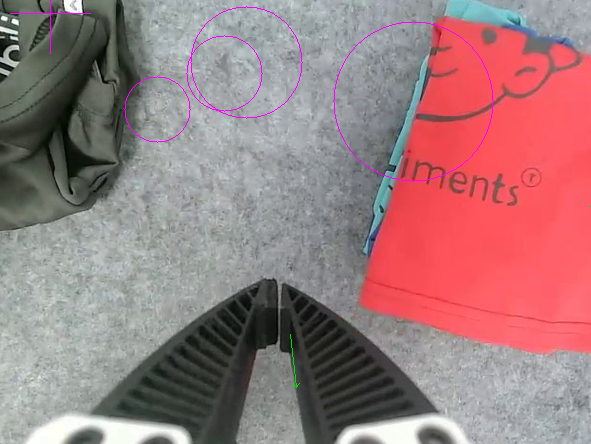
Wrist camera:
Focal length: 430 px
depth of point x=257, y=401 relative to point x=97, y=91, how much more Depth difference is 41 millimeters.
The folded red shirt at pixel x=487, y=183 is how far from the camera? That's 247 millimeters.
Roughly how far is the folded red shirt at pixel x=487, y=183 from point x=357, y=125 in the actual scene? Somewhere around 90 millimeters.
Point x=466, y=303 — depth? Depth: 246 millimeters.
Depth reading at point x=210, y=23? Maybe 270 millimeters.
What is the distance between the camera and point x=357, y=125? 283 millimeters from the camera.
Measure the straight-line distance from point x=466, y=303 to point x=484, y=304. 11 millimeters or so.
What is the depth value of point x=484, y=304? Close to 246 millimeters.
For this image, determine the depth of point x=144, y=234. Roughly 271 millimeters.
